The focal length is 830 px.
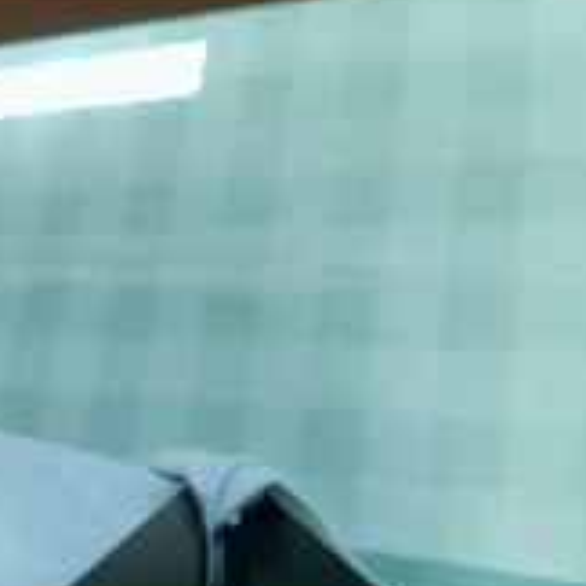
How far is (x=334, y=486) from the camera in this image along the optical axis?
1.583ft

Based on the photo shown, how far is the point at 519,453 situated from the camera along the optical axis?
454 millimetres

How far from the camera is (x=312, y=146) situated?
0.562 meters

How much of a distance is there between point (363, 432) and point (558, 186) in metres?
0.180

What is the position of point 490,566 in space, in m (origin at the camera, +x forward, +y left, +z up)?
(0.441, -0.103, -0.144)

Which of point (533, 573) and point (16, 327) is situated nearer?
point (533, 573)

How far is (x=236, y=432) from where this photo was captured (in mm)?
514

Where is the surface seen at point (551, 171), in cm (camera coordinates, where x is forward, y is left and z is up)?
(50.2, -14.8, 7.0)

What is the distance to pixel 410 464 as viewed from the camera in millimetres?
472

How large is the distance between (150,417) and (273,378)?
89 mm

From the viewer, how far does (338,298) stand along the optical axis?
1.707ft

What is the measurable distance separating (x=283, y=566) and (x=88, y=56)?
590 mm

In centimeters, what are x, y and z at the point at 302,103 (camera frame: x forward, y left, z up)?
(57.6, -0.6, 12.9)

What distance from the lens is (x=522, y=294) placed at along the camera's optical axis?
482mm

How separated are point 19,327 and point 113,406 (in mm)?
108

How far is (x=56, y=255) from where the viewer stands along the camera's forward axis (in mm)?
608

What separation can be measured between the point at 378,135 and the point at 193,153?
0.132 meters

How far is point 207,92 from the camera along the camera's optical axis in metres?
0.606

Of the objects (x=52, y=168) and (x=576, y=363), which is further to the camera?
(x=52, y=168)

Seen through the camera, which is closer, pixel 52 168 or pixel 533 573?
pixel 533 573

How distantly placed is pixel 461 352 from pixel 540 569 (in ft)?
0.402
